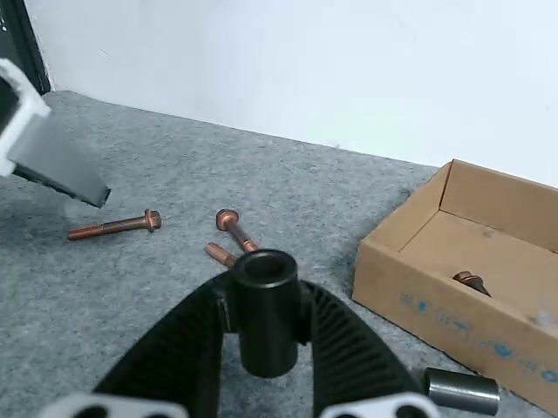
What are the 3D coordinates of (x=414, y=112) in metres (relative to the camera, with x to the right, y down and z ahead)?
(0.135, -0.104, 0.425)

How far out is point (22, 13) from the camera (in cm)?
58.0

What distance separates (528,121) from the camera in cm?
38.2

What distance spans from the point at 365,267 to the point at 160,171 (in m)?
0.27

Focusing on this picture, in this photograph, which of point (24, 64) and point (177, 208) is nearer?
point (177, 208)

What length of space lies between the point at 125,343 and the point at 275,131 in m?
0.34

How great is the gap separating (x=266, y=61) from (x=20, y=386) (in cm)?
39.2

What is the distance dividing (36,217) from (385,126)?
1.194 ft

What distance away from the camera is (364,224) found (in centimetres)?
34.9

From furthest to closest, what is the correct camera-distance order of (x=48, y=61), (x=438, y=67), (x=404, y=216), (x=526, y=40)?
(x=48, y=61) → (x=438, y=67) → (x=526, y=40) → (x=404, y=216)

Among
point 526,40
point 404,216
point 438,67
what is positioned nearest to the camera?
point 404,216

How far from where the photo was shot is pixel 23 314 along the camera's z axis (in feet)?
0.86

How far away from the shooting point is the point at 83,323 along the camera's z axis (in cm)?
25.6

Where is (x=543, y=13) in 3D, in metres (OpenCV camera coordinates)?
(0.219, -0.169, 0.336)

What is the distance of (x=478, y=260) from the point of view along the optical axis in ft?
1.00

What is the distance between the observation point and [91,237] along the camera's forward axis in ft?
1.09

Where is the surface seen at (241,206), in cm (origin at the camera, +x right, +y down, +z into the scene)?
(-4.5, -0.2, 37.2)

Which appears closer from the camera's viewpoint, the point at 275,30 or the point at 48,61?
the point at 275,30

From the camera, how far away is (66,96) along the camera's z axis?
2.128ft

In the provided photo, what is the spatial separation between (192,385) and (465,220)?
12.56 inches

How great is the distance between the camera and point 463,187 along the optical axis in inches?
13.29

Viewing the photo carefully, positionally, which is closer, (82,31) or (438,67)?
(438,67)

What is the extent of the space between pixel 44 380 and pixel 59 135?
0.14m
